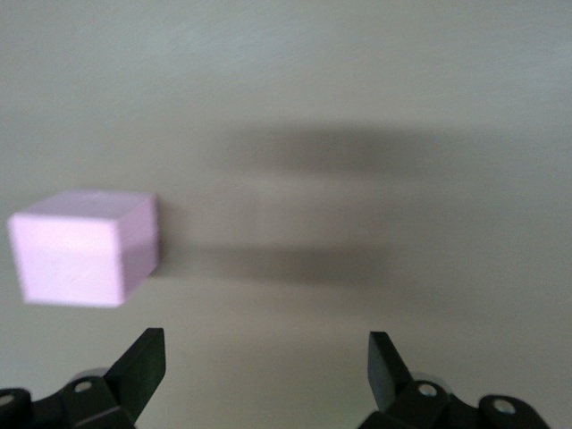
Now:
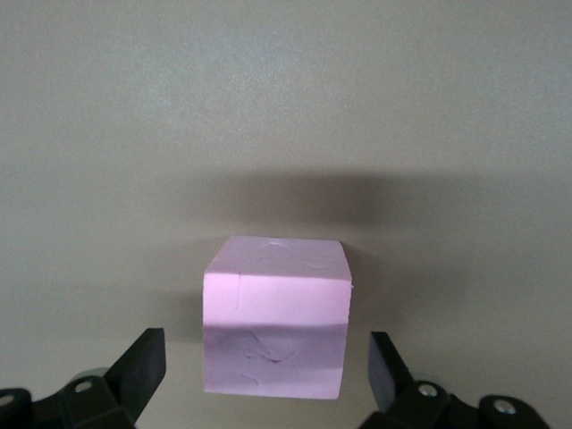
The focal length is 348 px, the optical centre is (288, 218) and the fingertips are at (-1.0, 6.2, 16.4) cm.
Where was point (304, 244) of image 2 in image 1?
[121, 194]
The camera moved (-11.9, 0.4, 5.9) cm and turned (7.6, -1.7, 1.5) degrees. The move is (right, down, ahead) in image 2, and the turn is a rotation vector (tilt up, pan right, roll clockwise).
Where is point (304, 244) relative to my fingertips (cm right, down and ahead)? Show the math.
Same point in image 1: (121, 194)
Lens distortion: small
Corrected for the turn = (121, 194) rotated by (-7.6, 1.7, -1.5) degrees = (133, 244)
Disparity in x = 133 - 304 = -171 px
Pixels from centre = 133 - 288 = -155 px
Depth = (focal length * move right - pixels from centre * move ahead) / disparity = (348 * (-11.9) - (-155) * 5.9) / (-171) = (-4141.2 - (-914.5)) / (-171) = -3226.7 / (-171) = 18.9 cm
Right of the camera = (x - centre x) * depth / focal length = (304 - 288) * 18.9 / 348 = 0.9 cm
Down from the camera = (y - centre y) * depth / focal length = (244 - 218) * 18.9 / 348 = 1.4 cm
Offset = (right, down, depth) - fingertips = (0.9, 1.4, 18.9) - (-1.0, 6.2, 16.4) = (1.9, -4.8, 2.5) cm
Would closing now pinch that exact spot? no
